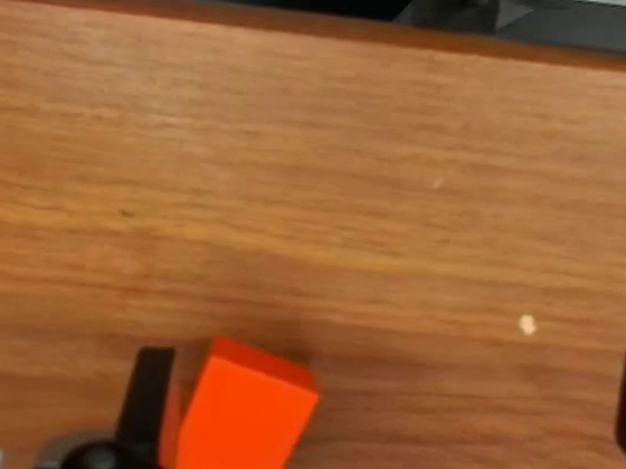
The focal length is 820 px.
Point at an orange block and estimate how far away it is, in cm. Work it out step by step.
Pixel: (257, 395)
Edges: (191, 399), (292, 451)
Size in pixels = sqrt((292 - 191)^2 + (451 - 399)^2) = 114 px
Real size: about 3.0 cm
Distance = focal length * real size / size in pixels = 820 * 3.0 / 114 = 21.6 cm
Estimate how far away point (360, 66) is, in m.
0.223
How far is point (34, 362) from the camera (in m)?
0.240
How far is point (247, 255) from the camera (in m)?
0.234
